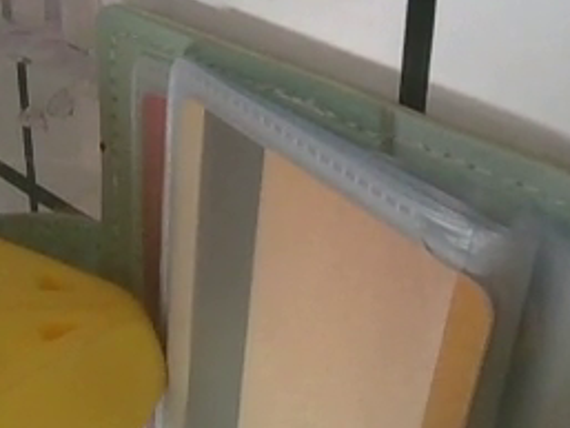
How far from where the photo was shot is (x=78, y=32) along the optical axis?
0.486 ft

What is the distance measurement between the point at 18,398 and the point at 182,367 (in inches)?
1.04

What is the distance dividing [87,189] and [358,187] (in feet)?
0.267

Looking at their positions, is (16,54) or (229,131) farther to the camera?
(16,54)

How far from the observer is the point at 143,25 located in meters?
0.130

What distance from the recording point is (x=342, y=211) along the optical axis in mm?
94

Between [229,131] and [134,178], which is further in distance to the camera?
[134,178]

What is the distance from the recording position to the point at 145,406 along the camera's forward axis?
0.130 meters

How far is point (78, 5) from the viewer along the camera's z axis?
0.479 ft

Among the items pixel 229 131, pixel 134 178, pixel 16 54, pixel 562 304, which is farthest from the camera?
pixel 16 54

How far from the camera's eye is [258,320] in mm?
110

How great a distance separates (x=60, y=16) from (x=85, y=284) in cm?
4.8

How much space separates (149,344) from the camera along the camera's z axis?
129mm

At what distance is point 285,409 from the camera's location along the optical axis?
0.359 ft

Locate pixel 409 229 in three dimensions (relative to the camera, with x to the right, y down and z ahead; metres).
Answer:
(0.012, 0.002, 0.087)

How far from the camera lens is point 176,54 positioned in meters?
0.122

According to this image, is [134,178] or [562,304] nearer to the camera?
[562,304]

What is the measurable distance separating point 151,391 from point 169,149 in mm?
37

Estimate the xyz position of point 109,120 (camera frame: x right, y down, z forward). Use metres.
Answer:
(-0.027, -0.014, 0.140)

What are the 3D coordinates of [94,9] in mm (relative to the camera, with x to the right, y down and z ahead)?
(-30, -32, 143)

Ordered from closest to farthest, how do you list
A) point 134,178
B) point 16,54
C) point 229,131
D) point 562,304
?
point 562,304, point 229,131, point 134,178, point 16,54
